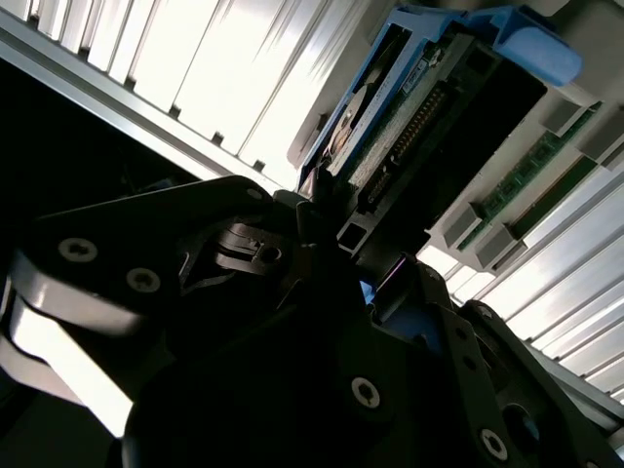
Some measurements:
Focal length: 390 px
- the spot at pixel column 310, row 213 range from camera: 12 centimeters
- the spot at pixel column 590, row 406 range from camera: 42 centimeters
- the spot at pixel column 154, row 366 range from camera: 7 centimeters
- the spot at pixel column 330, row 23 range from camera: 26 centimeters
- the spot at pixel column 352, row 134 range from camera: 17 centimeters
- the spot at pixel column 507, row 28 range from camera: 10 centimeters
